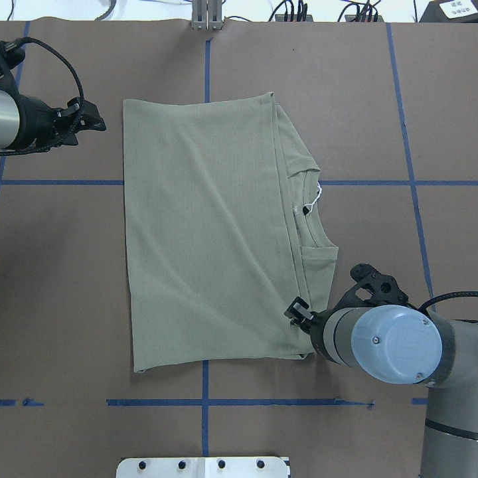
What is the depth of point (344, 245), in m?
0.854
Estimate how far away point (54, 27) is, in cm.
102.1
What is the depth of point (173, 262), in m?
0.828
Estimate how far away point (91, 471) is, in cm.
71.8
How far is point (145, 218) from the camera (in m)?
0.855
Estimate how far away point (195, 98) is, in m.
0.972
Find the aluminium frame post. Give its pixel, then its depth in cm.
(206, 14), 99.0 cm
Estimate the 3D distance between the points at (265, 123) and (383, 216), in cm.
29.4
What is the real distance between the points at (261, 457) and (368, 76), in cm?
77.8
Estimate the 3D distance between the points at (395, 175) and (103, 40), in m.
0.686
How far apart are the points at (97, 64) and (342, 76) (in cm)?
52.1
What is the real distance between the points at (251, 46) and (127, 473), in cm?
86.6
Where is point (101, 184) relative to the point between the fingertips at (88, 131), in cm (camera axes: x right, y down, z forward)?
-1.0, 7.2, 12.6
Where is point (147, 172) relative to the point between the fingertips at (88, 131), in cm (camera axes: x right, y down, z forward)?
7.9, 5.1, 12.2
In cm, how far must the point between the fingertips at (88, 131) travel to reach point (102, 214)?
16.7
